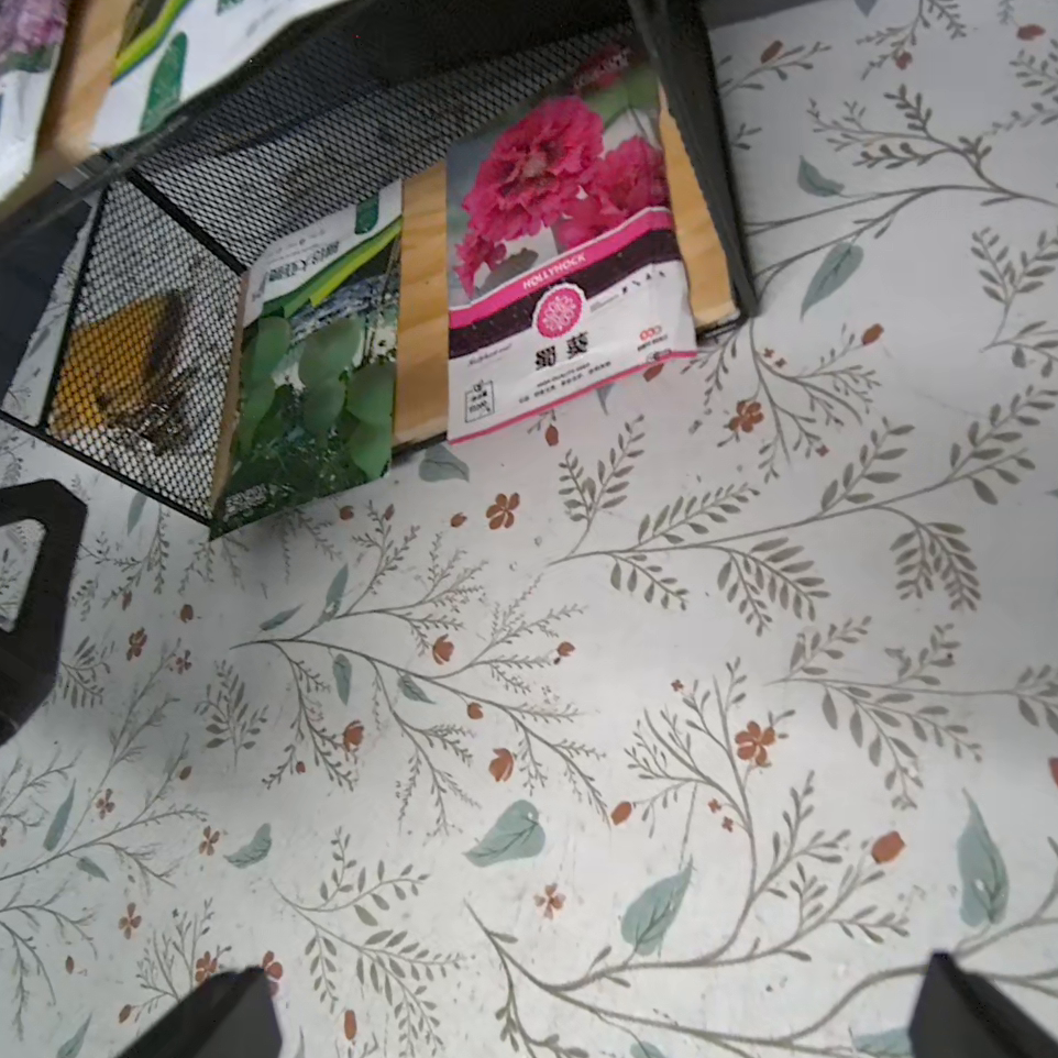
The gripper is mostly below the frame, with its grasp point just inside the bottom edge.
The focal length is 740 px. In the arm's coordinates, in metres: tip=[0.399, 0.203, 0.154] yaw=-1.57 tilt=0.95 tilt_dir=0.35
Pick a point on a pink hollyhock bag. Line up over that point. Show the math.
Pink hollyhock bag: at (562, 275)
Where the gripper would land: (818, 972)
Offset right in the image: about -0.080 m
Offset up in the image: about 0.258 m
Image right, in the arm's axes = (cos(yaw), sin(yaw)) = (cos(-1.57), sin(-1.57)) = (0.001, -1.000)
Image up, in the arm's axes = (-sin(yaw), cos(yaw)) = (1.000, 0.001)
Move = offset right * image right + offset up * image up = -0.080 * (0.001, -1.000) + 0.258 * (1.000, 0.001) = (0.258, 0.080) m
Goal = tip + move = (0.399, 0.203) + (0.258, 0.080) = (0.657, 0.283) m
Distance to move = sqrt(0.258^2 + 0.080^2) = 0.270 m
Lined up already (within 0.02 m)? 0.270 >= 0.02, so no
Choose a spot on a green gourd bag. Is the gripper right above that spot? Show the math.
Green gourd bag: at (310, 400)
Where the gripper would land: (818, 972)
Offset right in the image: about -0.229 m
Offset up in the image: about 0.244 m
Image right, in the arm's axes = (cos(yaw), sin(yaw)) = (cos(-1.57), sin(-1.57)) = (0.001, -1.000)
Image up, in the arm's axes = (-sin(yaw), cos(yaw)) = (1.000, 0.001)
Move = offset right * image right + offset up * image up = -0.229 * (0.001, -1.000) + 0.244 * (1.000, 0.001) = (0.244, 0.229) m
Goal = tip + move = (0.399, 0.203) + (0.244, 0.229) = (0.643, 0.432) m
Distance to move = sqrt(0.244^2 + 0.229^2) = 0.335 m
Lined up (within 0.02 m)? 0.335 >= 0.02, so no
